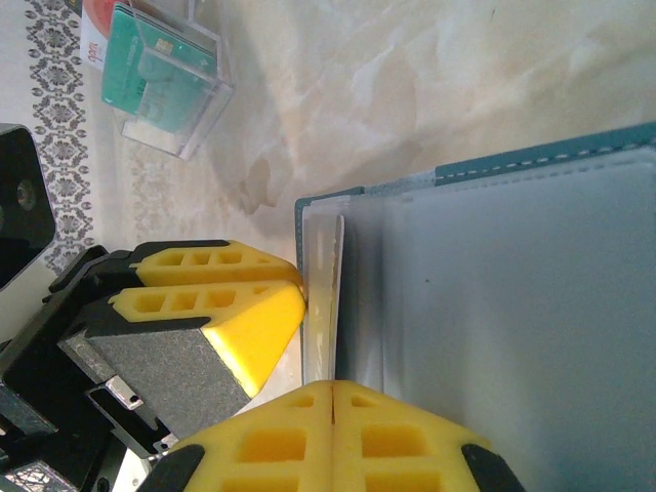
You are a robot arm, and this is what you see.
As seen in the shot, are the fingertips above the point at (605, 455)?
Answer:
yes
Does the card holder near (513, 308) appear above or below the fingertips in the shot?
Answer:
above
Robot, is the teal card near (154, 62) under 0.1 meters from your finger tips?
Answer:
no
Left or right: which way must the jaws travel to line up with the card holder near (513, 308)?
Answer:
right
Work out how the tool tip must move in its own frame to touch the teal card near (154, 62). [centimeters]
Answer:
left 10.0 centimeters, then up 7.0 centimeters, then forward 18.5 centimeters
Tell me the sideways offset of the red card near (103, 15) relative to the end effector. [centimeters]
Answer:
left 13.2 centimeters
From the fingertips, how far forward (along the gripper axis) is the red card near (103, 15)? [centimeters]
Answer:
20.2 centimeters
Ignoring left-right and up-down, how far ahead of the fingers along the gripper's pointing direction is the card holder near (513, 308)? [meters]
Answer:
0.008 meters
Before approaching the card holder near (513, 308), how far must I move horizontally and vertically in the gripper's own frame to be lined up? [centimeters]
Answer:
right 4.2 centimeters, then up 2.1 centimeters
